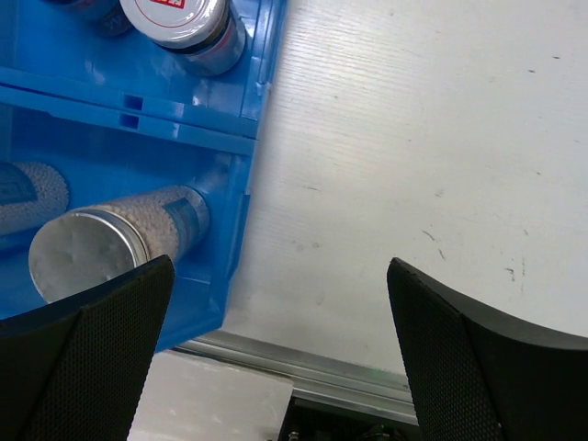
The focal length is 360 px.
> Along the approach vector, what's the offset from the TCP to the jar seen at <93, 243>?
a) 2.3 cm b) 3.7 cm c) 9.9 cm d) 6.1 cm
a) 2.3 cm
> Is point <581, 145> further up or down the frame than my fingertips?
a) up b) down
a) up
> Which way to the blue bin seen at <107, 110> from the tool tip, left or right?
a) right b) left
b) left
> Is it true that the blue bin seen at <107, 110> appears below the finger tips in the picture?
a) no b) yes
a) no
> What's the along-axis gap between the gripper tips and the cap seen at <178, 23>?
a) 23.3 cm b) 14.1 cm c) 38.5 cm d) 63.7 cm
b) 14.1 cm
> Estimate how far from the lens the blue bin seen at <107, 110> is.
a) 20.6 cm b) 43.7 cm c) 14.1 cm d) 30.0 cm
a) 20.6 cm
